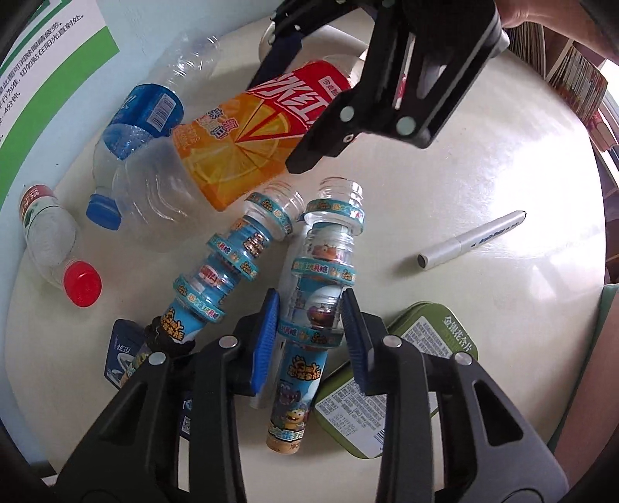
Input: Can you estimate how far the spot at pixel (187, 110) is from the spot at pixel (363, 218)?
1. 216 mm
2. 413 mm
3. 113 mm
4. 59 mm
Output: 1
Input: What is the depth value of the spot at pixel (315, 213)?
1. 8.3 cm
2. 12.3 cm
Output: 2
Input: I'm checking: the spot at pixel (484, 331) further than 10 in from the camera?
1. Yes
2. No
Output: 2
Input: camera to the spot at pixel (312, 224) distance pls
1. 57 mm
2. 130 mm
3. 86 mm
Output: 2
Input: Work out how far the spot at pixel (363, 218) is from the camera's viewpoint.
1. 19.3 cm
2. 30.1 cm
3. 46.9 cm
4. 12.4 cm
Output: 4
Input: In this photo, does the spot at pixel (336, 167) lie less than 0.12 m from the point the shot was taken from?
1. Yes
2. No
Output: 2
